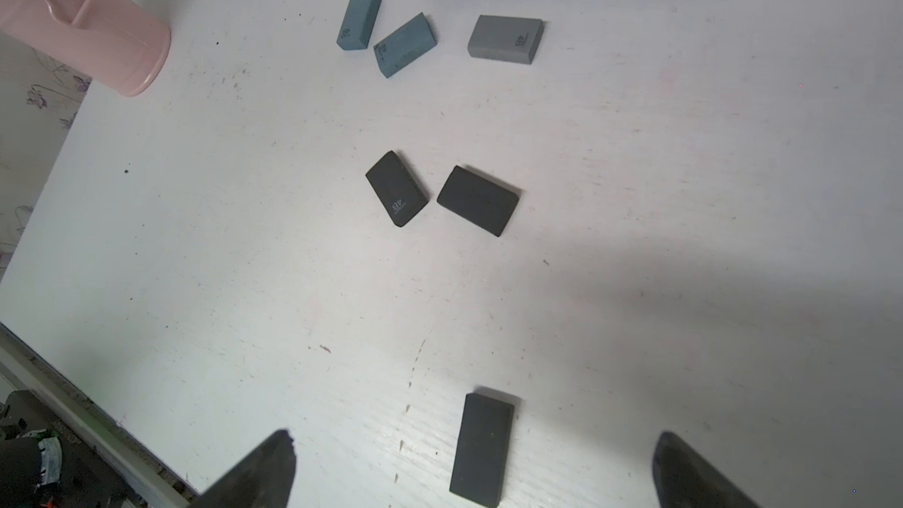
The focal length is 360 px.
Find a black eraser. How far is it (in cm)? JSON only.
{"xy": [390, 179], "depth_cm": 23.7}
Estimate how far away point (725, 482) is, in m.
0.075
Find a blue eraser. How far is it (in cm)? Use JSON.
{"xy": [412, 39], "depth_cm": 25.8}
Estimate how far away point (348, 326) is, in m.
0.235
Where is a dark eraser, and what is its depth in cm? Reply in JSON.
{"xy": [483, 442], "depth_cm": 18.0}
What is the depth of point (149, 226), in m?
0.341
